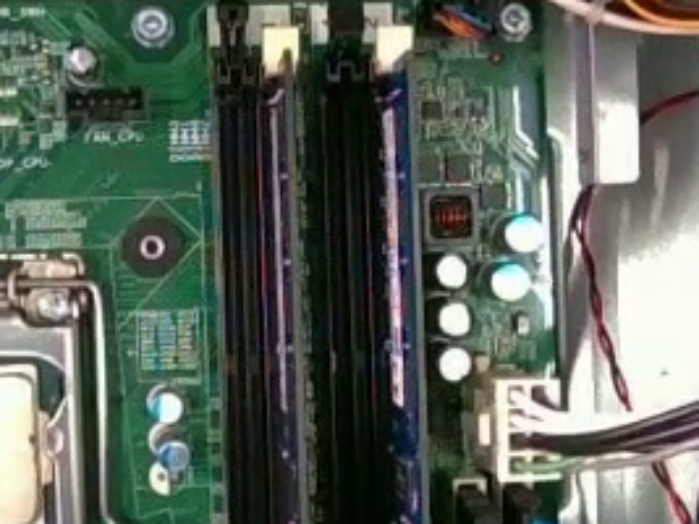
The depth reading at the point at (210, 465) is 205 mm.
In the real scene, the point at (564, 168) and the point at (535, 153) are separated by 13 mm, point to point.
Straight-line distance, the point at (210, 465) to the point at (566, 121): 103 mm.
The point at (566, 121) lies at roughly 224 mm from the camera.
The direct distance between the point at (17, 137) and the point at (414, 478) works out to 100 mm.
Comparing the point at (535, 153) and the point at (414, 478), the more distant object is the point at (535, 153).
